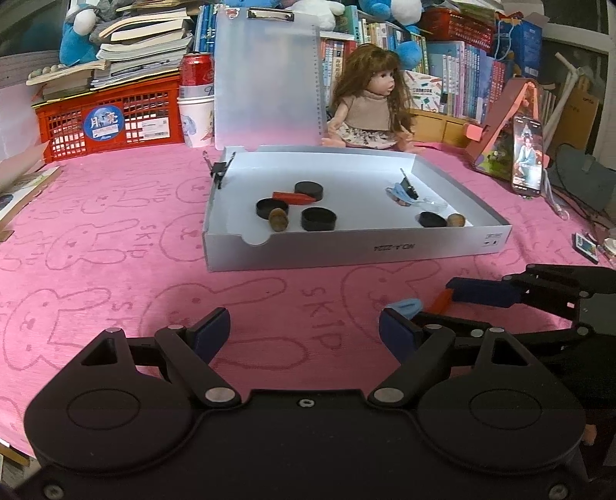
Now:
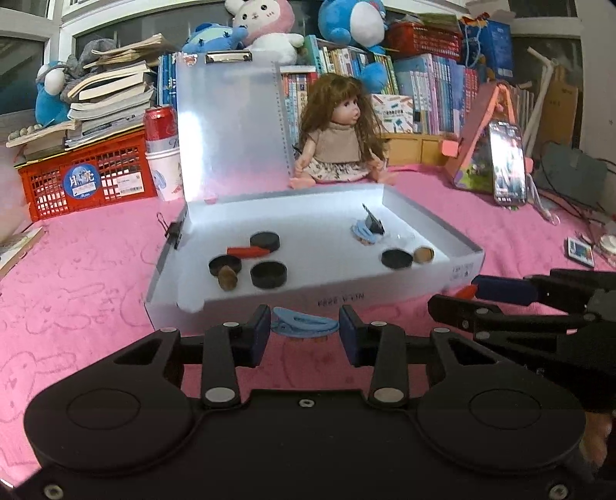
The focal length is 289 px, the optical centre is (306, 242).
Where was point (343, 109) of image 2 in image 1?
[379, 79]
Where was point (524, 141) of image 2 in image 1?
[543, 138]
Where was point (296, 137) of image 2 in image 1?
[327, 101]
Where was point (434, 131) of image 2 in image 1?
[458, 115]
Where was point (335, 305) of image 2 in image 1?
[389, 251]
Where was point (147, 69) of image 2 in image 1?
[187, 17]
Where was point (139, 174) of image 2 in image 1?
[166, 119]
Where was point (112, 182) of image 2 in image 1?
[137, 125]
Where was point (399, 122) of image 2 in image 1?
[426, 100]
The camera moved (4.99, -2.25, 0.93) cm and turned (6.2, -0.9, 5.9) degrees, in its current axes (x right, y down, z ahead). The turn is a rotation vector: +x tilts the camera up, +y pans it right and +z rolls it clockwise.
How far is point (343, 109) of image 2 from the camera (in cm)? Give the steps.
Match in image 1: (379, 79)
Lens distortion: too large to triangulate
Depth ≈ 50.4 cm
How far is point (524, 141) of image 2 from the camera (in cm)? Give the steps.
Match in image 1: (543, 138)
Lens distortion: too large to triangulate
Depth ≈ 62.1 cm
